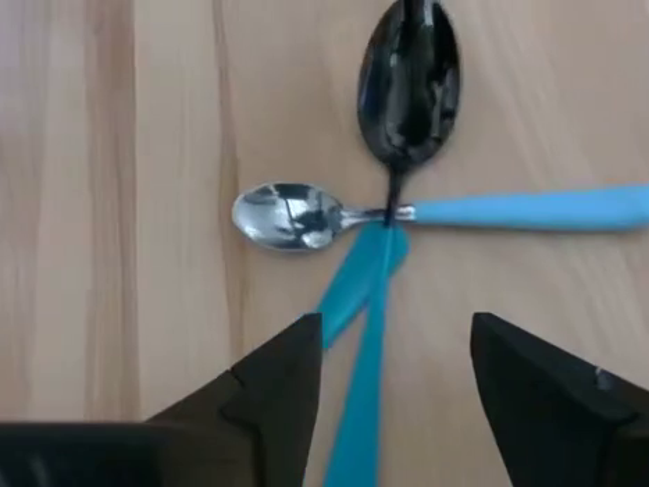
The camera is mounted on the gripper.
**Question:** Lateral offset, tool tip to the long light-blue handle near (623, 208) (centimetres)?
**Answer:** 8.7 centimetres to the right

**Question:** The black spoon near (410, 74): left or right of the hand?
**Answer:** Right

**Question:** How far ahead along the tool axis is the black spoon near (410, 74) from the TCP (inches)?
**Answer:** Approximately 3.5 inches

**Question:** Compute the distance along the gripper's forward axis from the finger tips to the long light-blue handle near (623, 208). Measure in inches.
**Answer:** Approximately 2.4 inches

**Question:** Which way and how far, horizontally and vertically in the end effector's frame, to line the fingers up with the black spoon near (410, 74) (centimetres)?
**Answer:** 1.2 centimetres to the right and 5.9 centimetres up

